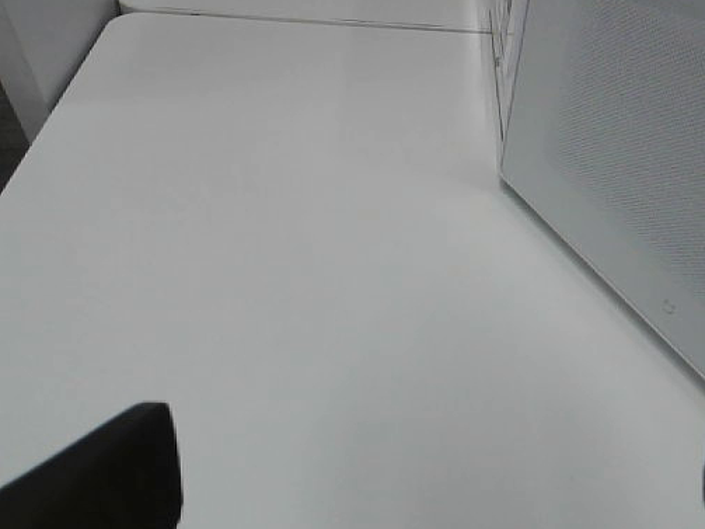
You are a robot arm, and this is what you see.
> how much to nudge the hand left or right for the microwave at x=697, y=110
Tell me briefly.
Maybe 12.9 centimetres to the right.
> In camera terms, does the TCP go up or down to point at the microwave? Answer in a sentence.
Camera frame says up.
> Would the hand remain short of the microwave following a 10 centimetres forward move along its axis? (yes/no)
Yes
